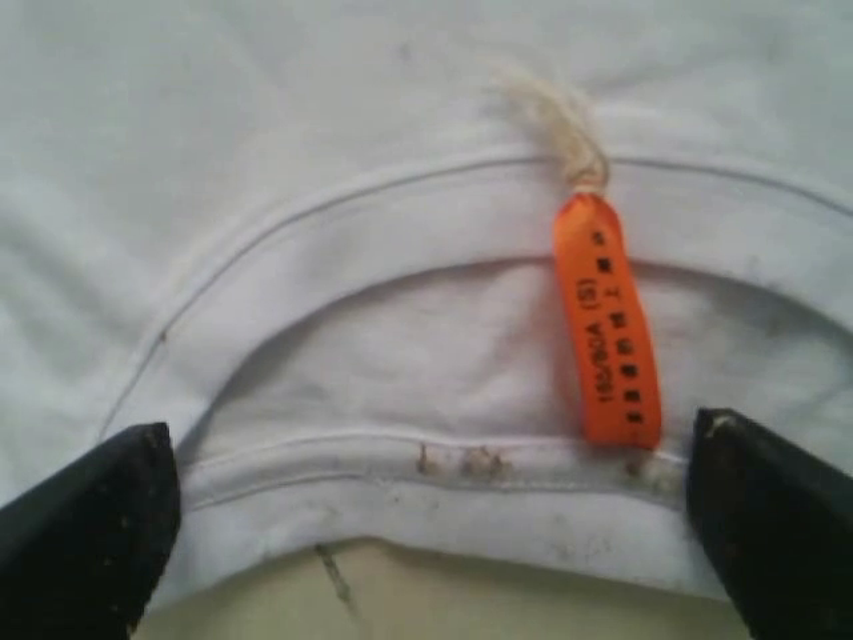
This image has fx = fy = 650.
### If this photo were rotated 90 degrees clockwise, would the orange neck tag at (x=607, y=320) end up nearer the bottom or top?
bottom

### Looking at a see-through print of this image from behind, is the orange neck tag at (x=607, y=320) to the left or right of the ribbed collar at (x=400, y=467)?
left

